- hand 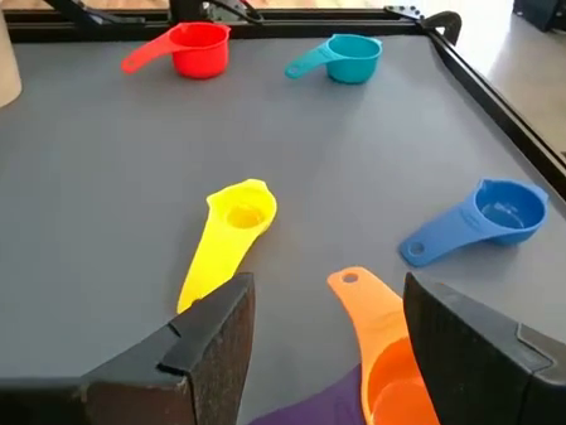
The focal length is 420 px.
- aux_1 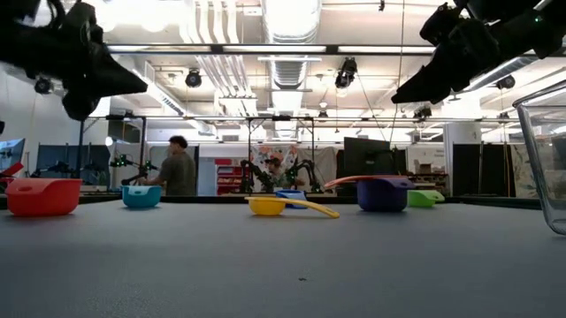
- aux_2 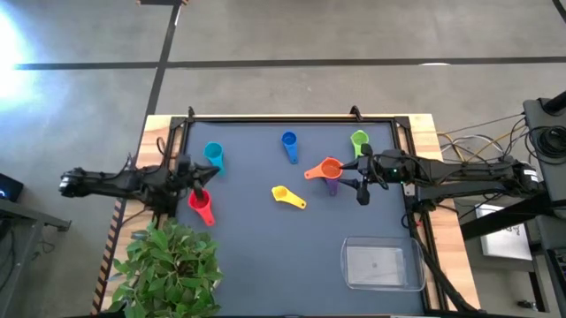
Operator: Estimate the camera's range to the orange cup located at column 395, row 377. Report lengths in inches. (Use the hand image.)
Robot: 9.5 in
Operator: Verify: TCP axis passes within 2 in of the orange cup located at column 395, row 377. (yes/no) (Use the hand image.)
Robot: no
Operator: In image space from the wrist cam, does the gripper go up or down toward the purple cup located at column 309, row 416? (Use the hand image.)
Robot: down
